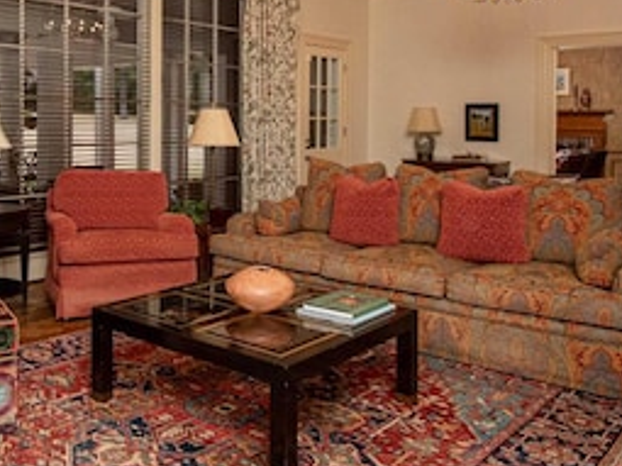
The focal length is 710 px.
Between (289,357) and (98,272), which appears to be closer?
(289,357)

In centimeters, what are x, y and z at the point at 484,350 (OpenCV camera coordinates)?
(81, 55, 389)

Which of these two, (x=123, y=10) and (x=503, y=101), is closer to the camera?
(x=123, y=10)

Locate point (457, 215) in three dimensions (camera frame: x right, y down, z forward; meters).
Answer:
(0.81, -0.12, 4.44)

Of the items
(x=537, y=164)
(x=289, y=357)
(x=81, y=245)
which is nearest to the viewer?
(x=289, y=357)

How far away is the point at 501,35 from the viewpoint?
8464 mm

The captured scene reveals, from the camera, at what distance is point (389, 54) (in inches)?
356

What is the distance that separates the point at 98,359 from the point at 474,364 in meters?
1.90

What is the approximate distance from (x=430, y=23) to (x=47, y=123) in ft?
17.5

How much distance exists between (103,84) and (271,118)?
210cm

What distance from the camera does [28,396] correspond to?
3045 millimetres

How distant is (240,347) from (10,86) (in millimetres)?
3129

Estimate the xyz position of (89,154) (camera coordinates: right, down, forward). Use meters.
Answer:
(-1.77, -0.61, 5.40)

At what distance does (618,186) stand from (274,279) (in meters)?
2.20

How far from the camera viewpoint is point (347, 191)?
4777 mm

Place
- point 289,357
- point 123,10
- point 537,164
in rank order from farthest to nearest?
point 537,164
point 123,10
point 289,357

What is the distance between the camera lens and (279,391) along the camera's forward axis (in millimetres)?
2520

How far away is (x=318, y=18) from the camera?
802cm

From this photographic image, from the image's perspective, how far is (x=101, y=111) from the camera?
214 inches

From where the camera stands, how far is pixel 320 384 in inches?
137

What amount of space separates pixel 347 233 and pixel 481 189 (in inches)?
33.1

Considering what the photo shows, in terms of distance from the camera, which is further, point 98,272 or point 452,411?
point 98,272

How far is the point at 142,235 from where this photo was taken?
14.3ft
